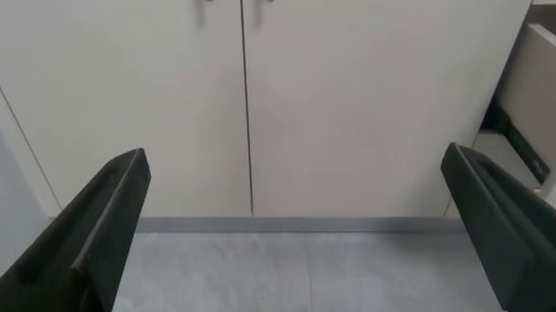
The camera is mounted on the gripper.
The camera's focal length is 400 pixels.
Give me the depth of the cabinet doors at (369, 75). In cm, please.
63.6cm
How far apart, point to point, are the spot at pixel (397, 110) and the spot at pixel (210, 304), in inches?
21.4in
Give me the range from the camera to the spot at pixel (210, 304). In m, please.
0.826m
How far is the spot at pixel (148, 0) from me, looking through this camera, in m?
0.549m
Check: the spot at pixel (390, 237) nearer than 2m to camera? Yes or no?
yes
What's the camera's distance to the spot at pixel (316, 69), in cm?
62.6cm
